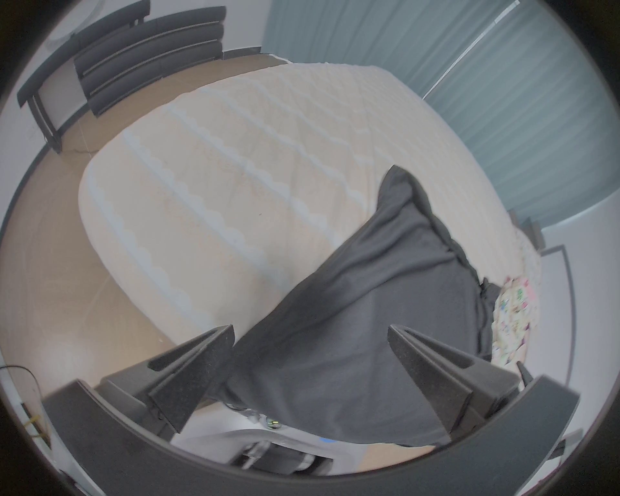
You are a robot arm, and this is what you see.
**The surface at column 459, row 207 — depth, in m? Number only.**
0.354

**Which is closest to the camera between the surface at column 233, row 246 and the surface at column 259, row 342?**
surface at column 259, row 342

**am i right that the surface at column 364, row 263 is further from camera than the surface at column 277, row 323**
Yes.

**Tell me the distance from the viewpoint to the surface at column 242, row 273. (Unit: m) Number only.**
0.150

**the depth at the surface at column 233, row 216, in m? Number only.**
0.162

